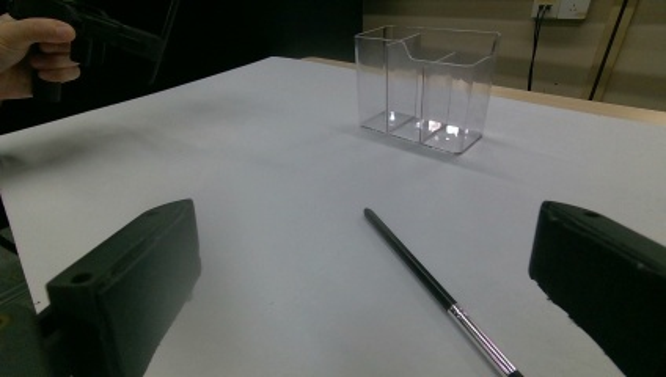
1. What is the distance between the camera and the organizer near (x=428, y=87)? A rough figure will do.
Around 31 cm
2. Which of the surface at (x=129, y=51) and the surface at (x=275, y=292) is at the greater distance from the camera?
The surface at (x=129, y=51)
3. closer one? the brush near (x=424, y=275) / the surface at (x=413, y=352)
The surface at (x=413, y=352)
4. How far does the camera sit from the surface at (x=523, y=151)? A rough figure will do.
Around 32 cm
